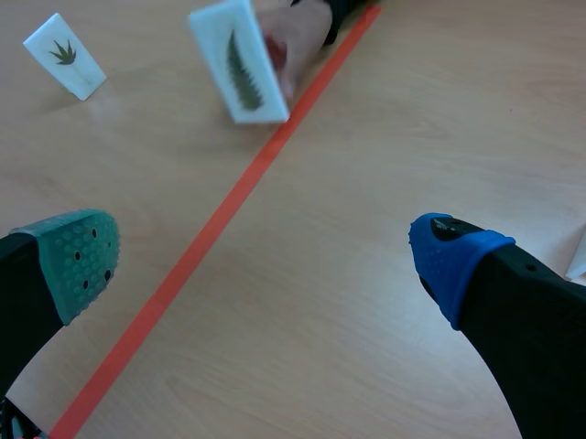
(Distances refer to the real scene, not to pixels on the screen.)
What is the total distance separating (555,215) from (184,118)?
0.41 metres

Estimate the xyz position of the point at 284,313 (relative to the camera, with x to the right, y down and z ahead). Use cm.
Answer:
(-1.2, 8.1, 30.5)

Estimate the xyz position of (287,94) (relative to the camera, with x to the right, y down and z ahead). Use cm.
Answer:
(-1.2, -13.1, 38.2)

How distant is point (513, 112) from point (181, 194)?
366 mm

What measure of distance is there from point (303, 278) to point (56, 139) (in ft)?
1.24

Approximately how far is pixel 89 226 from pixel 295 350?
0.22m

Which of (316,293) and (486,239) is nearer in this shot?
(486,239)

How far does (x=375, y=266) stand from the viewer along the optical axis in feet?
1.03

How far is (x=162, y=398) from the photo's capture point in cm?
28.3

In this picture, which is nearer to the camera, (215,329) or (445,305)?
(445,305)

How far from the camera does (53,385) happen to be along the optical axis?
299mm

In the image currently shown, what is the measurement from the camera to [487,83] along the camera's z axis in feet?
1.33

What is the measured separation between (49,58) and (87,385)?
38.5 cm

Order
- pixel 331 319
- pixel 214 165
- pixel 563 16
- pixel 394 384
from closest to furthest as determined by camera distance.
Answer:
pixel 394 384
pixel 331 319
pixel 214 165
pixel 563 16

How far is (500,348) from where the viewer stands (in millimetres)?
79

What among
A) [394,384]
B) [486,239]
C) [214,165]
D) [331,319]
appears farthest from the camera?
[214,165]

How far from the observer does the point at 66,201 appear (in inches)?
15.75

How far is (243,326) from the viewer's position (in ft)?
1.00

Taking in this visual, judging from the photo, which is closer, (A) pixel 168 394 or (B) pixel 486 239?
(B) pixel 486 239

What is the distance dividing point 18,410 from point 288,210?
284 millimetres

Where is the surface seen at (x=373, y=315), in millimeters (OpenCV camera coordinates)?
(61, 80, 294)

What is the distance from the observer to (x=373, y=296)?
11.86 inches

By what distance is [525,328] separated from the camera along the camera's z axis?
7.1cm
